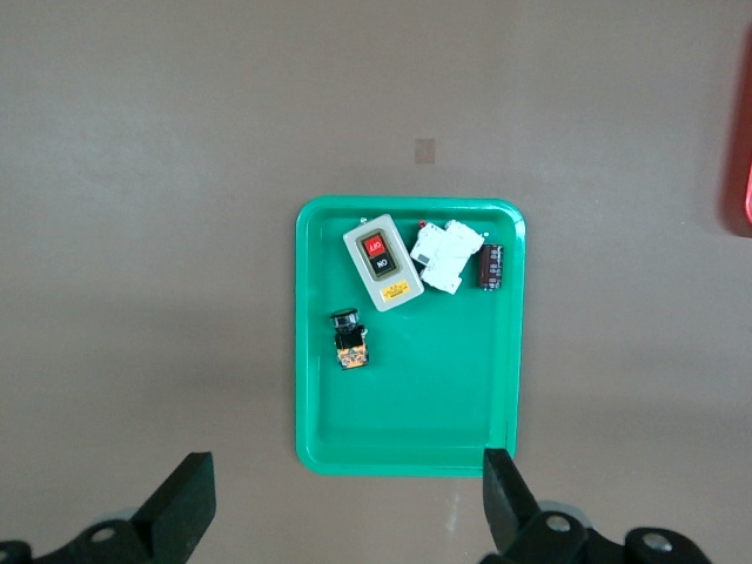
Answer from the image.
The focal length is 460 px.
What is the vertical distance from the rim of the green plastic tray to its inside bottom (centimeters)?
2.9

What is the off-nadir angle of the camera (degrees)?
5

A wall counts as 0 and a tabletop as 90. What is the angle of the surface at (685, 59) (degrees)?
90

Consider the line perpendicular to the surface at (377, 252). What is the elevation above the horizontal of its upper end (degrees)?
88

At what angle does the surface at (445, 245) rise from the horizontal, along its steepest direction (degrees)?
1

